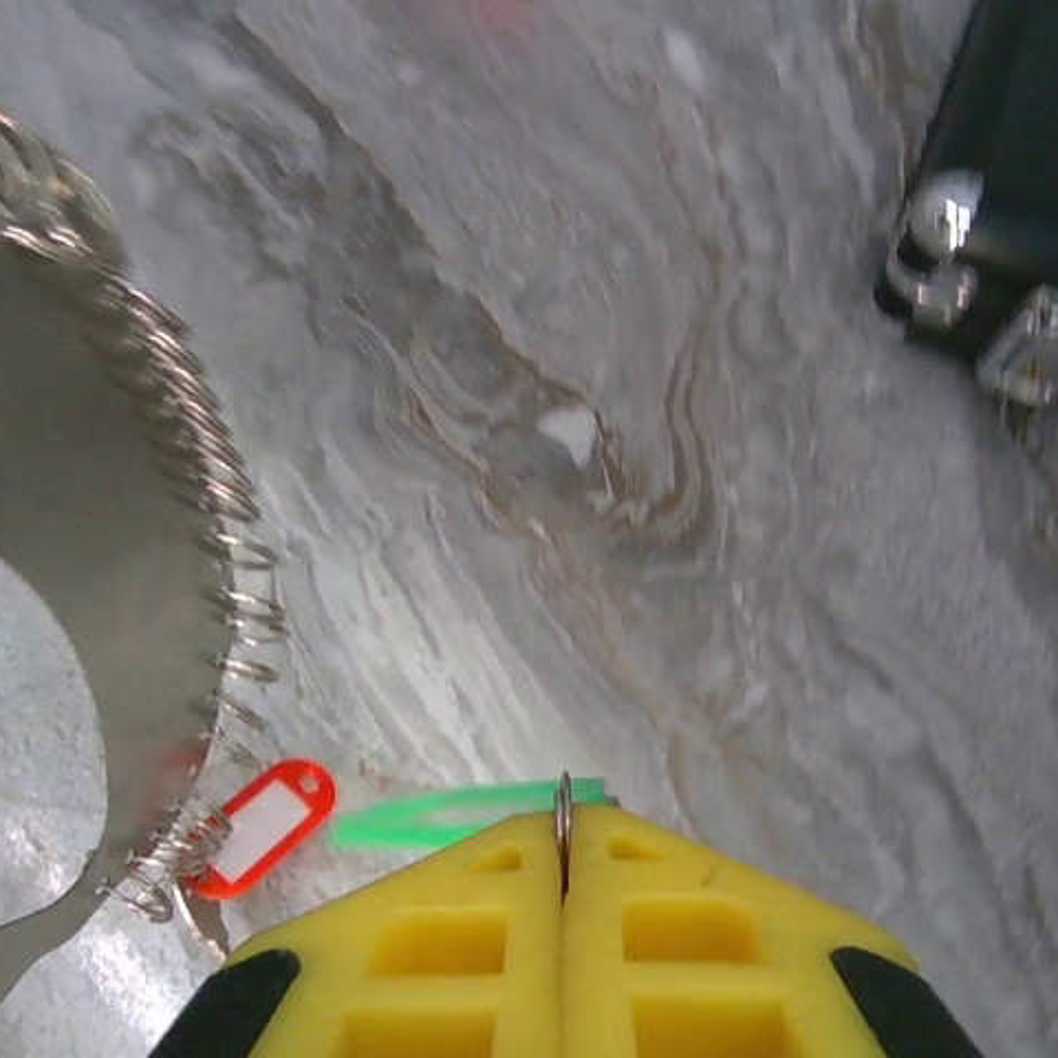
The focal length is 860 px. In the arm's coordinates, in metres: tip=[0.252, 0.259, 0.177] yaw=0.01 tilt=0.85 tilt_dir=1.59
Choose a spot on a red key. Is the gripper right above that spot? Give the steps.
Red key: at (263, 829)
Going straight down, the gripper lands at: (576, 882)
Offset right in the image ≈ -0.088 m
Offset up in the image ≈ 0.015 m
Image right, in the arm's axes = (cos(yaw), sin(yaw)) = (cos(0.01), sin(0.01)) = (1.000, 0.010)
Image up, in the arm's axes = (-sin(yaw), cos(yaw)) = (-0.010, 1.000)
Move = offset right · image right + offset up · image up = -0.088 · (1.000, 0.010) + 0.015 · (-0.010, 1.000) = (-0.088, 0.014) m
Target = tip + move = (0.252, 0.259) + (-0.088, 0.014) = (0.164, 0.273) m
Length of the move = √((-0.088)² + 0.014²) = 0.089 m
Lined up (within 0.02 m)? 0.089 ≥ 0.02, so no
